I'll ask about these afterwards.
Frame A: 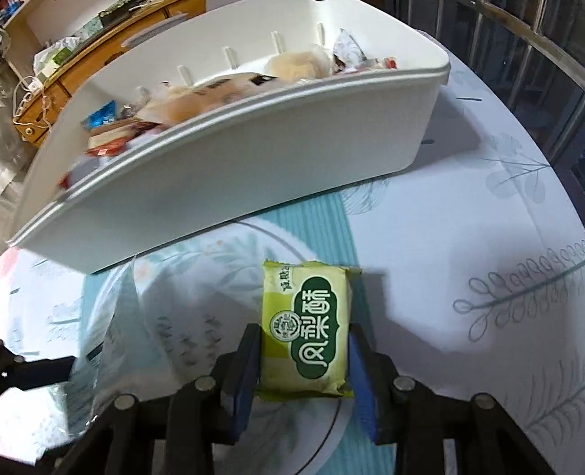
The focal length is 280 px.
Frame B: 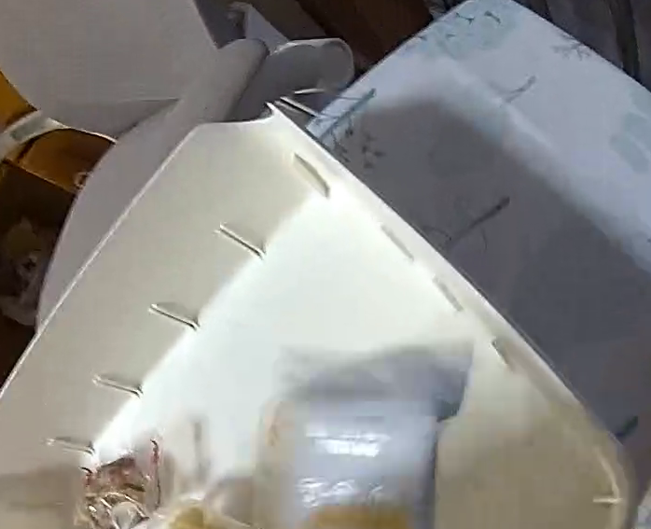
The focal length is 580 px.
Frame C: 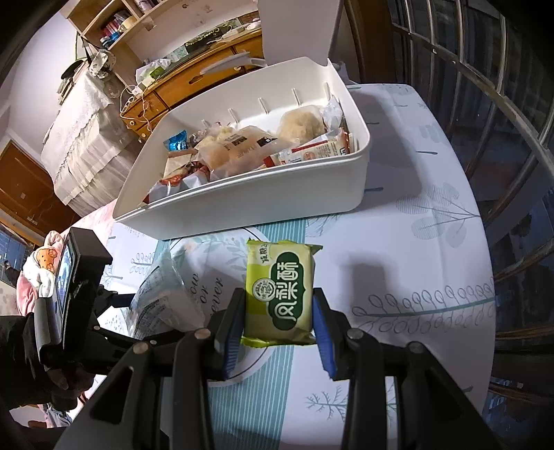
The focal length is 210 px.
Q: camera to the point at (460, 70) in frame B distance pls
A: 311 millimeters.
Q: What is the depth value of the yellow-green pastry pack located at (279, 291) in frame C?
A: 113 millimeters.
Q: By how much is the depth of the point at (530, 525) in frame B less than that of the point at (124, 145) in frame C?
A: 855 millimeters.
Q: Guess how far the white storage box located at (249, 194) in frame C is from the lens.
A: 174 millimeters.
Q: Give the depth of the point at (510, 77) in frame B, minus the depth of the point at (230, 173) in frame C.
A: 84 millimeters.
